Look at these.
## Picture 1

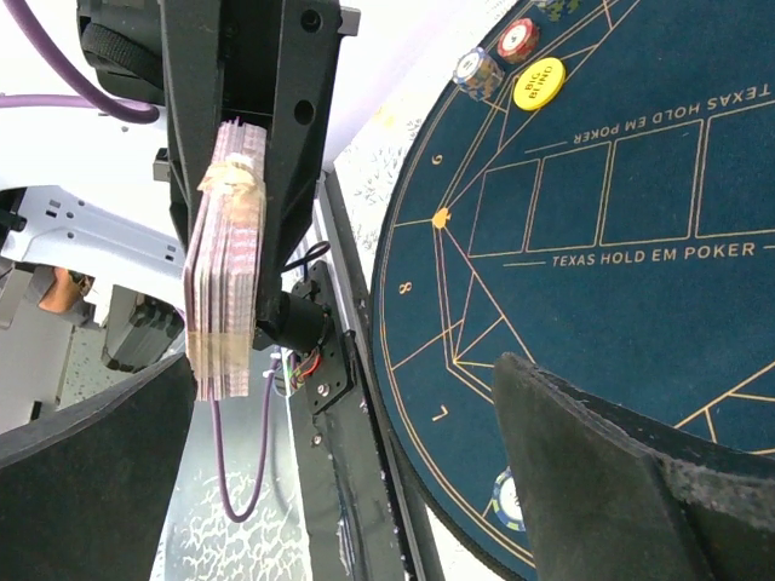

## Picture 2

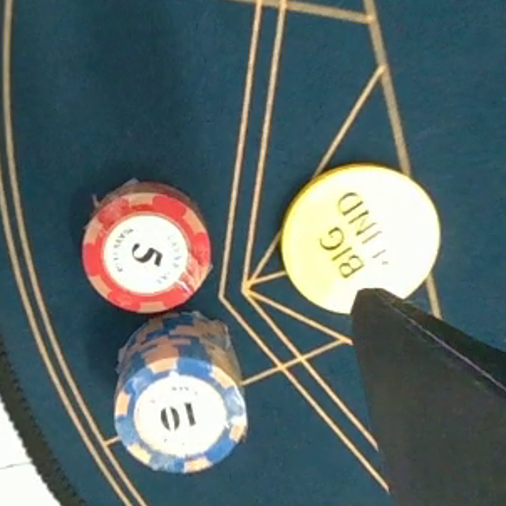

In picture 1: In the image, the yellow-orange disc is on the right.
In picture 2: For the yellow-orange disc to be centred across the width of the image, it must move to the left.
